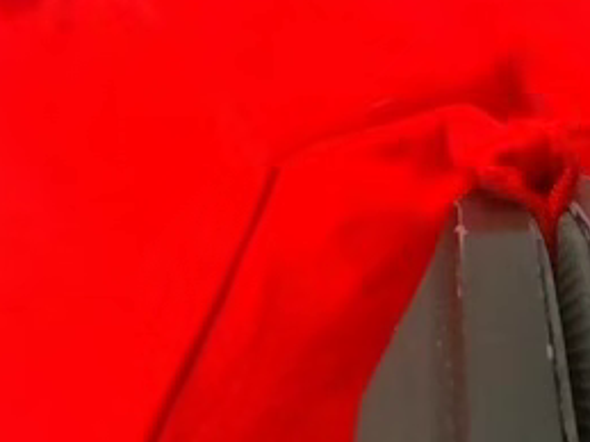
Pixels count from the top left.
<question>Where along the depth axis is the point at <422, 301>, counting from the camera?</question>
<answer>7.6 centimetres</answer>
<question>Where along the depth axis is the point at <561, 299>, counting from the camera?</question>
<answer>7.5 centimetres</answer>
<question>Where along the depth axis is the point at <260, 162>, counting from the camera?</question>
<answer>11.8 centimetres</answer>
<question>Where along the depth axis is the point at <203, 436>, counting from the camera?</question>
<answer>9.7 centimetres</answer>
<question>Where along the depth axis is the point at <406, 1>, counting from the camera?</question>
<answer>12.6 centimetres</answer>
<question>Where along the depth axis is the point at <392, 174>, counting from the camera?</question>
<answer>10.7 centimetres</answer>
